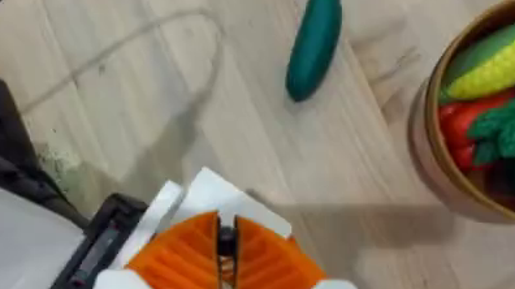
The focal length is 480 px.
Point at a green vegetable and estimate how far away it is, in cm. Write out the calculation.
Pixel: (315, 41)
Endpoints: (295, 37), (335, 50)
Size in the image = √((335 − 295)² + (50 − 37)²) = 42 px
True size ≈ 3.2 cm
Depth = focal length × true size ÷ size in the image = 480 × 3.2 ÷ 42 = 36.6 cm
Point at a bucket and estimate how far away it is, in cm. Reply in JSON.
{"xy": [432, 130], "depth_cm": 29.8}
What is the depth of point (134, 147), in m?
0.418
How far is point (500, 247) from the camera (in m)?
0.374
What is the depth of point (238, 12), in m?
0.403
